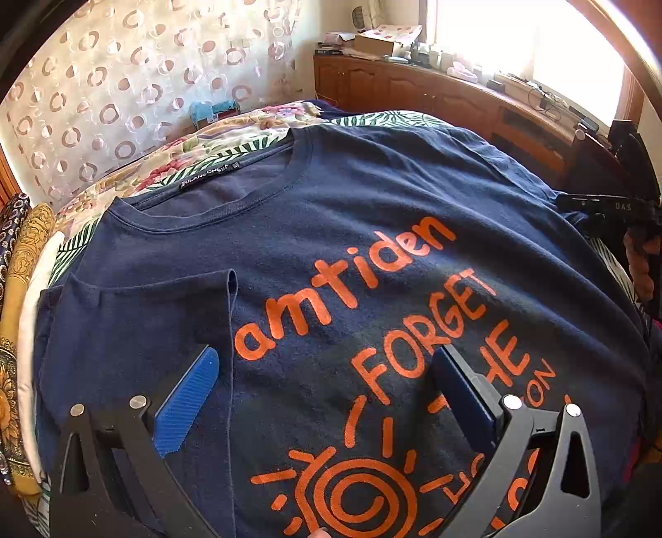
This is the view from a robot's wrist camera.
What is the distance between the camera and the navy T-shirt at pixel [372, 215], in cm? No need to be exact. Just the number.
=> 16
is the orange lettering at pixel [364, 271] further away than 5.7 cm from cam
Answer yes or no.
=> yes
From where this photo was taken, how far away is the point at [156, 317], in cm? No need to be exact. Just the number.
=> 12
